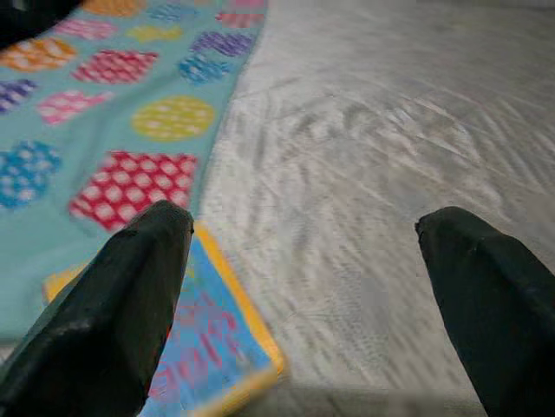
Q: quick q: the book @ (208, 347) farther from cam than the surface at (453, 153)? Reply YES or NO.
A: NO.
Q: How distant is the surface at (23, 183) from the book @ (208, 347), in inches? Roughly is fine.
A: About 14 in.
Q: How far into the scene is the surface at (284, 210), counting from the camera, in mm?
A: About 471 mm.
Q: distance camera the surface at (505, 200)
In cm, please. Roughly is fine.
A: About 51 cm.
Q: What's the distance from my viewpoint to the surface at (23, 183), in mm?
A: About 459 mm.
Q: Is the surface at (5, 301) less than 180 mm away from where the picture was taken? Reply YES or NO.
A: NO.
